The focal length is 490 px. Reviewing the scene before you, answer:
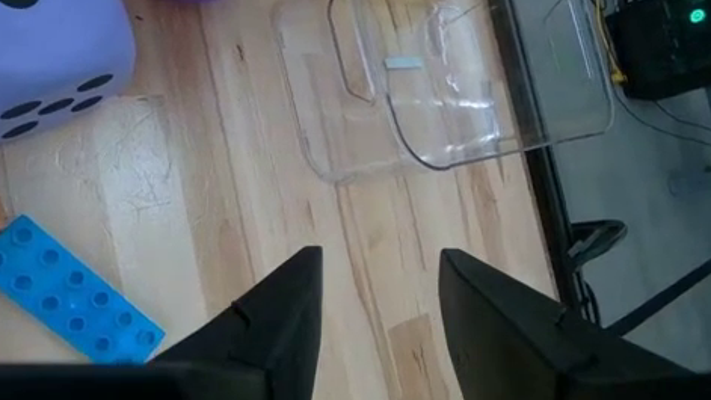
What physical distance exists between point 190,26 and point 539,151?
1.175ft

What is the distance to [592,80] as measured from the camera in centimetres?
42.2

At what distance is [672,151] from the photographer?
2.874m

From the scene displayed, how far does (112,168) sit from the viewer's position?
0.897 ft

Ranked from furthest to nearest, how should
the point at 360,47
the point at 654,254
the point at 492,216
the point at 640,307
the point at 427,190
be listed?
1. the point at 654,254
2. the point at 640,307
3. the point at 492,216
4. the point at 427,190
5. the point at 360,47

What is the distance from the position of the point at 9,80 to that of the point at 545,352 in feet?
0.683

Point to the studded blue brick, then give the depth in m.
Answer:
(65, 286), 0.242 m

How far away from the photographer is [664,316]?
2.481 meters

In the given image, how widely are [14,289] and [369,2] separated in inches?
13.06

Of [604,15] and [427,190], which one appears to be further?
[604,15]

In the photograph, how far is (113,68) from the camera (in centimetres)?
21.9

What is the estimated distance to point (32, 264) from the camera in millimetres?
234

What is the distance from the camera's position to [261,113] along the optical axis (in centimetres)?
33.6

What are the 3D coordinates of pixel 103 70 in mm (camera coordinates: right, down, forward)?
(-113, -58, 213)

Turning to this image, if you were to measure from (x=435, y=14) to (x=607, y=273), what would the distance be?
2117 mm

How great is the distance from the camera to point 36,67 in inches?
7.37

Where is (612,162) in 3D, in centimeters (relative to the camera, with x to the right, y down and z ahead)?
(125.3, -18.6, 243.7)
